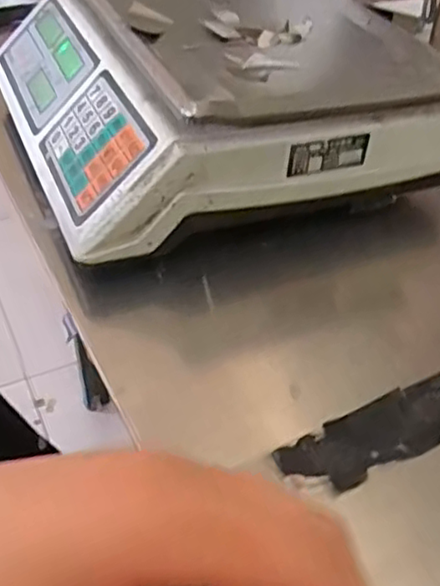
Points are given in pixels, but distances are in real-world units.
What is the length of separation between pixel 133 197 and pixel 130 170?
0.019 meters

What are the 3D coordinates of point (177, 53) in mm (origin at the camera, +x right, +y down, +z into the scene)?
(-30, -169, 454)

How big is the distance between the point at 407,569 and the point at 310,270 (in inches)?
10.32

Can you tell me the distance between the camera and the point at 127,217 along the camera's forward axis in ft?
1.395

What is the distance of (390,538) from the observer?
318 millimetres

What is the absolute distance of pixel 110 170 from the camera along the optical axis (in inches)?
17.42

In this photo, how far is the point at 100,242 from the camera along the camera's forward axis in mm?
428

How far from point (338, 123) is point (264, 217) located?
84mm

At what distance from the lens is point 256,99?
417 mm

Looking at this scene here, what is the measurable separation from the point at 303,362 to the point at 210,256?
13.3 centimetres

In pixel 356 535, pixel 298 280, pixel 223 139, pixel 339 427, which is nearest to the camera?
pixel 356 535

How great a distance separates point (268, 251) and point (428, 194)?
382 mm

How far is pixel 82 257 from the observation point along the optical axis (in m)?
0.432

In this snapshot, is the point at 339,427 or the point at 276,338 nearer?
the point at 339,427

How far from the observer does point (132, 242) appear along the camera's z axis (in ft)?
1.422

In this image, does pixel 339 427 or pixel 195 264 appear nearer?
pixel 339 427

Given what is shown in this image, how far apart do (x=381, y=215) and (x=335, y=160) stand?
0.092 metres

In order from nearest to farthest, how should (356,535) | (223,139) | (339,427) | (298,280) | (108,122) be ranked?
(356,535), (339,427), (223,139), (108,122), (298,280)

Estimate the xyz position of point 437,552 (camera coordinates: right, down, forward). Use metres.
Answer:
(0.105, 0.125, 0.314)

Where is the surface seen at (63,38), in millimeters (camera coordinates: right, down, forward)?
(-135, -221, 559)

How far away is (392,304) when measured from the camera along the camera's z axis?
24.00 inches

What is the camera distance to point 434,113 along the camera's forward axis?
0.479 metres

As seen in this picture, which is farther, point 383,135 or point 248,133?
point 383,135
